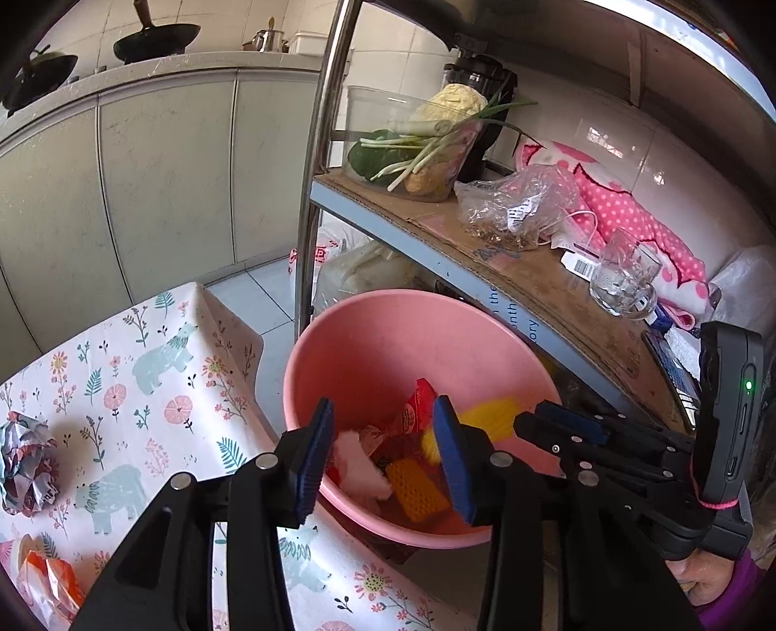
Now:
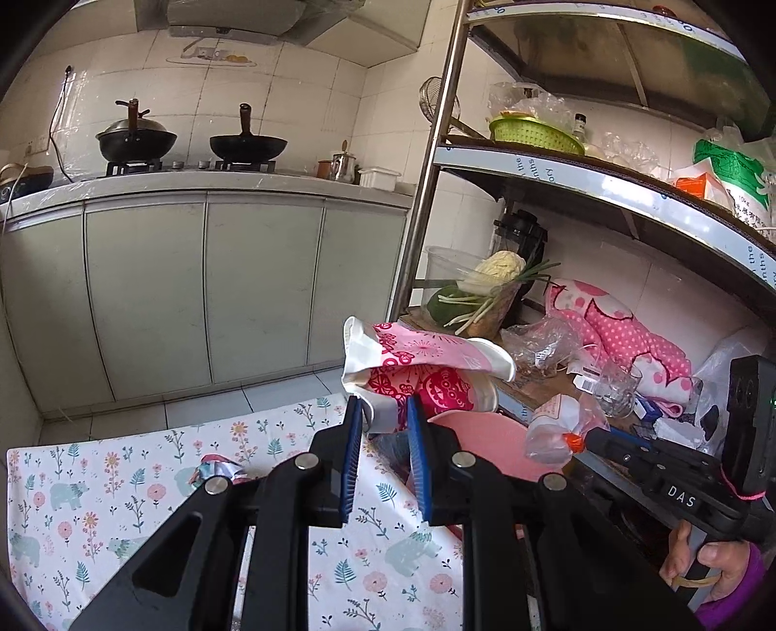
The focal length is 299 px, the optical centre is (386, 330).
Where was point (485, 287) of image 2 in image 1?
[428, 123]
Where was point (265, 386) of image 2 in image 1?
hidden
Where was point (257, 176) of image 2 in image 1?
[154, 62]
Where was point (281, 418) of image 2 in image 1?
[105, 335]
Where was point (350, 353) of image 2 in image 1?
moved
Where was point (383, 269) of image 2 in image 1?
hidden
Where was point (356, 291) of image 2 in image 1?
[284, 172]
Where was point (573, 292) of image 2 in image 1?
[553, 153]
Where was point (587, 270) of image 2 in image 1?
[569, 132]
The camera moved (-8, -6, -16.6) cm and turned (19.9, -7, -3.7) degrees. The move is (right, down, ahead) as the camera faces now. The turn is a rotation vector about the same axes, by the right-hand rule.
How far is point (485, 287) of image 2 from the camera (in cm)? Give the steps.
In image 1: (428, 123)
Lens distortion: too large to triangulate
Depth ≈ 54.6 cm
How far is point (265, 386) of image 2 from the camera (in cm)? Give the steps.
In image 1: hidden, so can't triangulate
Depth ≈ 110.0 cm
